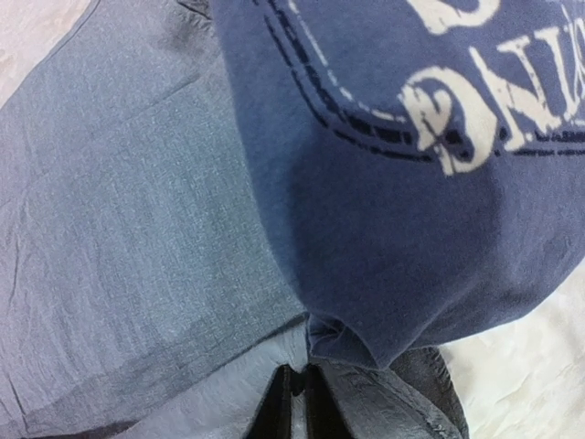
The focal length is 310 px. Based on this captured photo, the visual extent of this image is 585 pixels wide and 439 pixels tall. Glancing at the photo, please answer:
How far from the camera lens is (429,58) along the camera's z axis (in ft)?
0.145

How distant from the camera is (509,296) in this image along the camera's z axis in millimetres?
55

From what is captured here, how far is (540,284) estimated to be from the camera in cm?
5.6

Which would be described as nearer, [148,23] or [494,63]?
[494,63]

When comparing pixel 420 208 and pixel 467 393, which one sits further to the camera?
pixel 467 393

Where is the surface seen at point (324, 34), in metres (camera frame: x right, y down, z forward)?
(0.005, -0.032, 0.048)

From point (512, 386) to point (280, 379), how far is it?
14.7cm

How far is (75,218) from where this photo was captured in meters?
0.148

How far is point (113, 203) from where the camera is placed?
0.480ft

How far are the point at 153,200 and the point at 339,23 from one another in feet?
0.421

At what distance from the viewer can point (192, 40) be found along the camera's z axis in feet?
0.477

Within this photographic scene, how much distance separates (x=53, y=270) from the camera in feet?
0.482

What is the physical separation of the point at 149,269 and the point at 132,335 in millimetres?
38

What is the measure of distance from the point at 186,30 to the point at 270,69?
0.440 feet

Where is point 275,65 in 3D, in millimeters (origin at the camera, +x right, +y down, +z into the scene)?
(-3, -27, 52)

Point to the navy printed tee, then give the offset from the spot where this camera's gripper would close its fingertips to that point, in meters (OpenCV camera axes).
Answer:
[411, 183], offset (0.018, -0.058, -0.044)

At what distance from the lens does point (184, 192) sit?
0.144 metres

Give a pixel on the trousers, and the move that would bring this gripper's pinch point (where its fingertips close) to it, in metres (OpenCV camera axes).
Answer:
(120, 230), offset (-0.092, -0.047, 0.053)
